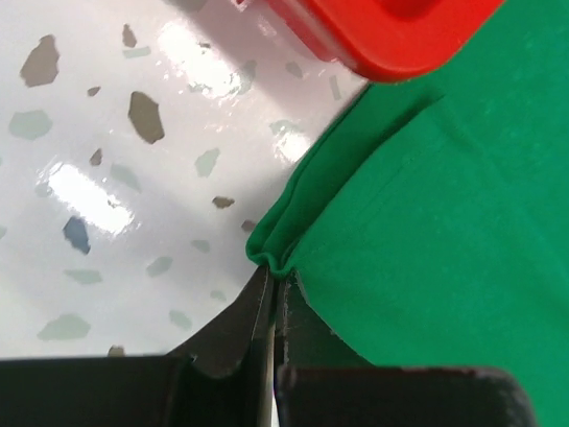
How far is it from the point at x=419, y=277 over to the point at x=94, y=324? In mm, please.
=> Estimated: 148 millimeters.
Camera distance of the point at x=475, y=253? In mm, please.
=> Roughly 196 millimeters.
The point at x=26, y=258 is less than 300 millimeters from camera, true? (yes/no)
=> yes
